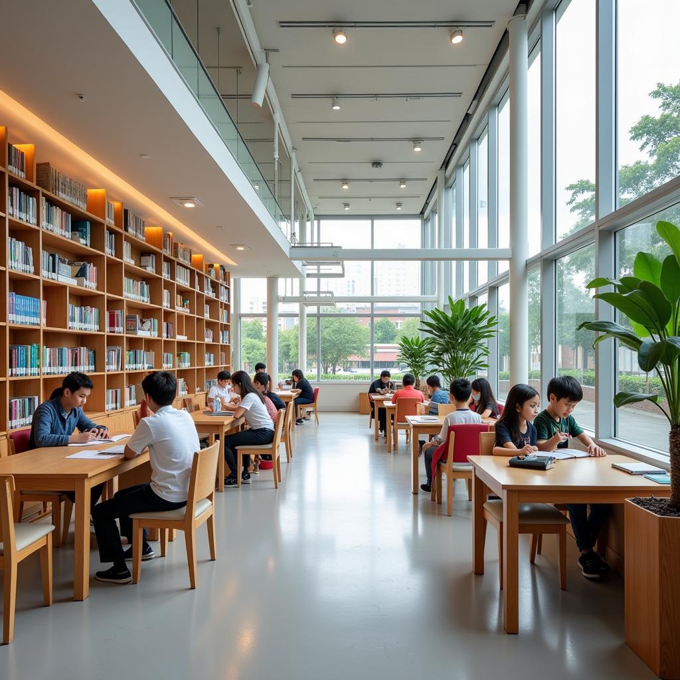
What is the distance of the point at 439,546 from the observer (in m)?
4.11

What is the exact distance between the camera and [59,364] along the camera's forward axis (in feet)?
17.3

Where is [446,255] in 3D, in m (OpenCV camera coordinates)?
(1.55, -1.23, 8.23)

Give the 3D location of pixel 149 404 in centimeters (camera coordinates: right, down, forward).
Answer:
(-124, 42, 367)

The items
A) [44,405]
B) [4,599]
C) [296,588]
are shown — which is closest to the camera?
[4,599]

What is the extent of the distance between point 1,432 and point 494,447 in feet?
12.1

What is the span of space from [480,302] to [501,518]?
22.9 ft

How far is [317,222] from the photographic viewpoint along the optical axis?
51.0ft

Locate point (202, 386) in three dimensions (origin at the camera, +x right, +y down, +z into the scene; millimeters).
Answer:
(-2370, 805, 9727)

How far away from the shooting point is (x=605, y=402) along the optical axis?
15.5ft

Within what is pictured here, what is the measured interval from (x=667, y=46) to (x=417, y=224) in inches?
460

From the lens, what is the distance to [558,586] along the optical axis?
3.37 meters

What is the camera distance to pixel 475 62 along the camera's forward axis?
25.1 feet

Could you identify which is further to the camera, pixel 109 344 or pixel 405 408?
pixel 405 408

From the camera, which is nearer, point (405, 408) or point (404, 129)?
point (405, 408)

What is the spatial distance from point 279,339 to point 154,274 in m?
7.70

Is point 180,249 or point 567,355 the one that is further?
point 180,249

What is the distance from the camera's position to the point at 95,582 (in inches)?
134

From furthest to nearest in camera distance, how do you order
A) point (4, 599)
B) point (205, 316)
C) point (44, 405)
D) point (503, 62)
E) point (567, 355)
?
point (205, 316) > point (503, 62) > point (567, 355) > point (44, 405) > point (4, 599)

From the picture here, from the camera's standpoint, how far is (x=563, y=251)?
18.9ft

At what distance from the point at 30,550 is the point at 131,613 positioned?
24.1 inches

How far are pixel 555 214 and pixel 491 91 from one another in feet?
9.51

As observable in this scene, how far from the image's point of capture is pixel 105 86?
3.72 meters
